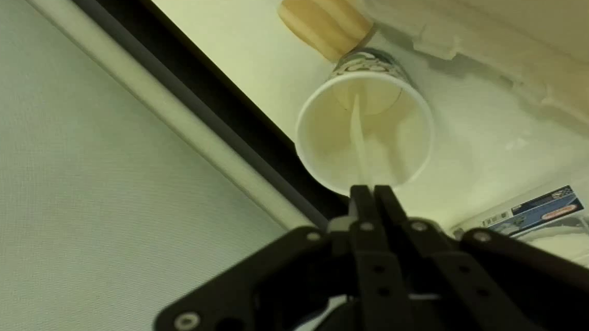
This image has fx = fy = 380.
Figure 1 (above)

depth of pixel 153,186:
329 mm
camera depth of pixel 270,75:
345 mm
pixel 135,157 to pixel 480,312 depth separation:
253 mm
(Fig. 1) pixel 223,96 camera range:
703 mm
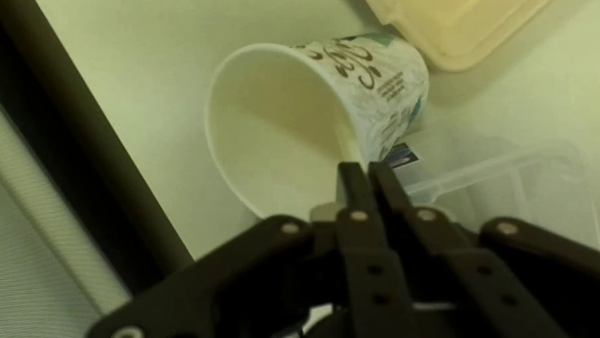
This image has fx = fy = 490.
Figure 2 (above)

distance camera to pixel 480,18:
295 mm
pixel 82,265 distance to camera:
367 mm
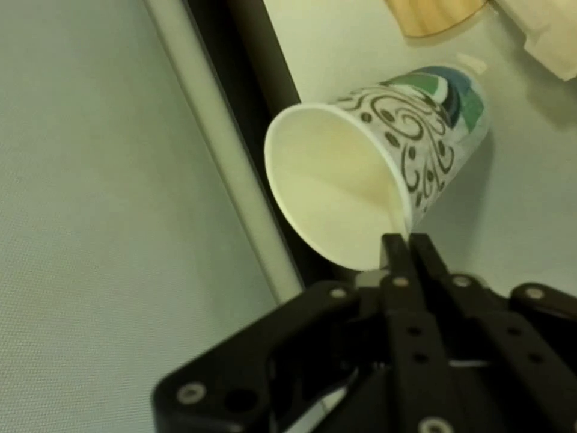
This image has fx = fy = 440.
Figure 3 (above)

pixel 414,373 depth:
81 mm
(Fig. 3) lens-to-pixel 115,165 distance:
269 mm
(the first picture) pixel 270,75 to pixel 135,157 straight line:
139 mm
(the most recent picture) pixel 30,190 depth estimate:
226 mm
